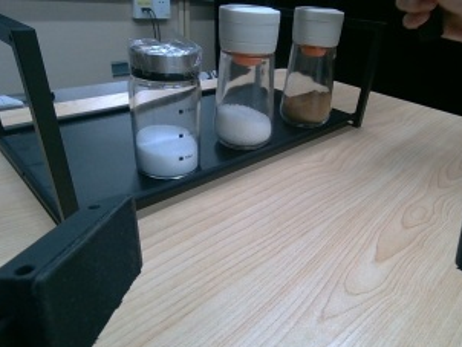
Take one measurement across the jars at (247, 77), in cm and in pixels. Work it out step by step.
Real size ≈ 5.8 cm
Endpoints: (219, 76), (273, 78)
Apparent size = √((273 - 219)² + (78 - 76)²) = 54 px
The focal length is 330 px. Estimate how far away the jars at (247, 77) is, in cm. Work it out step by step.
Depth = focal length · real size / apparent size = 330 · 5.8 / 54 = 35.4 cm
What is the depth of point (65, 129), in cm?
39.4
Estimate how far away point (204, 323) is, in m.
0.190
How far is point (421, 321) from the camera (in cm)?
20.1
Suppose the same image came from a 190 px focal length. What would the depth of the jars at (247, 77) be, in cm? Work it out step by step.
Depth = focal length · real size / apparent size = 190 · 5.8 / 54 = 20.4 cm
